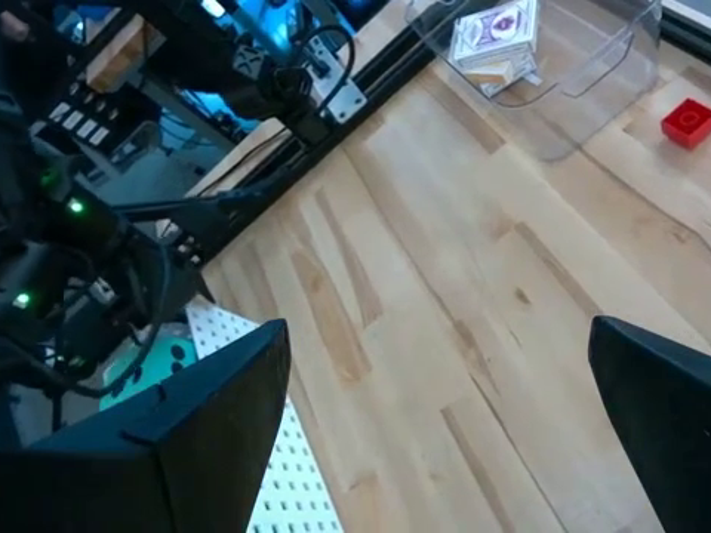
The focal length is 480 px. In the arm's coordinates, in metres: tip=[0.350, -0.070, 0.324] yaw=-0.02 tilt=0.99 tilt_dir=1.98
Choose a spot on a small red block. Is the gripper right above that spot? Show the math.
Small red block: at (692, 120)
Where the gripper would land: (660, 473)
Gap right in the picture ≈ 0.095 m
Gap up in the picture ≈ 0.281 m
Picture right, in the arm's axes = (cos(yaw), sin(yaw)) = (cos(-0.02), sin(-0.02)) = (1.000, -0.020)
Picture up, in the arm's axes = (-sin(yaw), cos(yaw)) = (0.020, 1.000)
Move = gap right * picture right + gap up * picture up = 0.095 * (1.000, -0.020) + 0.281 * (0.020, 1.000) = (0.101, 0.279) m
Goal = tip + move = (0.350, -0.070) + (0.101, 0.279) = (0.451, 0.209) m
Distance to move = sqrt(0.101^2 + 0.279^2) = 0.297 m
Lined up (within 0.02 m)? 0.297 >= 0.02, so no
